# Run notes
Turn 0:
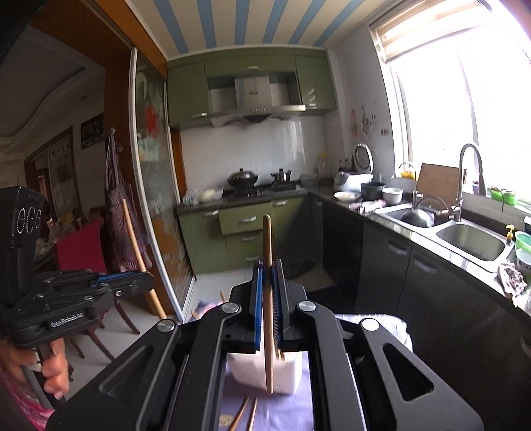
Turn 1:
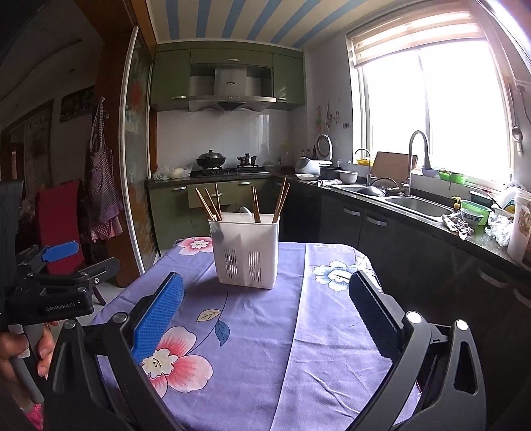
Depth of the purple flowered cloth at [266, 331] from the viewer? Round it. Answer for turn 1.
Roughly 33 cm.

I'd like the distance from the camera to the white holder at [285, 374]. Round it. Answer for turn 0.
Roughly 26 cm.

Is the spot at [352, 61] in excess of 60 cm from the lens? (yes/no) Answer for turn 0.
Yes.

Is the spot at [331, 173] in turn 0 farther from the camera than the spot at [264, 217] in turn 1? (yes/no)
Yes.

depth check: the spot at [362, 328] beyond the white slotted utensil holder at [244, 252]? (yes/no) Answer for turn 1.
No.

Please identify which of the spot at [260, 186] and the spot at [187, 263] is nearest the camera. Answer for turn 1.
The spot at [187, 263].

